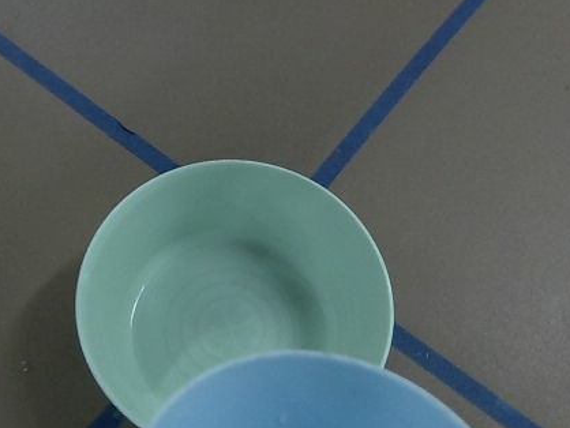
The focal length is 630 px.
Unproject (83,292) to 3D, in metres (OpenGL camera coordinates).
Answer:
(-0.075, -0.029, -0.228)

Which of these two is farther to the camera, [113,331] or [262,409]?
[113,331]

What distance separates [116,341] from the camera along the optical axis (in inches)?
9.84

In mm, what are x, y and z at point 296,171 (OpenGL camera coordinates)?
(6, 22, -321)

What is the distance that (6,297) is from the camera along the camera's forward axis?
268 millimetres

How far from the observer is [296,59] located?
356 millimetres

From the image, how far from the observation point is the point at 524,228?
12.66 inches

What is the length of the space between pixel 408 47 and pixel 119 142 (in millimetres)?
173

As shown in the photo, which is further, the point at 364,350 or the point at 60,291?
the point at 60,291

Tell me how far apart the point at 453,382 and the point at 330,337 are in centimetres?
5.9

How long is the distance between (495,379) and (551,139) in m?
0.141

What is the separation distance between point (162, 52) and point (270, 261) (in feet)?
0.458

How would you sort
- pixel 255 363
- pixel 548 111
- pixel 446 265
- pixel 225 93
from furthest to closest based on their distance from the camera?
pixel 548 111
pixel 225 93
pixel 446 265
pixel 255 363

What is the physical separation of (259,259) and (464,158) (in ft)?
0.413

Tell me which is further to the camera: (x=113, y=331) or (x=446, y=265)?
(x=446, y=265)

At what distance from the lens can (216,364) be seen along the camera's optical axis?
262 millimetres

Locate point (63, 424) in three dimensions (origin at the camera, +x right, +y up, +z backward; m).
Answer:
(-0.090, -0.086, -0.246)

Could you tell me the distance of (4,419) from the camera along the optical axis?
244mm

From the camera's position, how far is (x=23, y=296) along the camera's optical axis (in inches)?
10.63

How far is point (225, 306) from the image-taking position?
0.905 feet

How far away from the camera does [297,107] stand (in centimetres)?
34.1

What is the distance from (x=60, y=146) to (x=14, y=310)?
88mm

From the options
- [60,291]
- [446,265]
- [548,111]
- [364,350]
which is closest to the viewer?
[364,350]
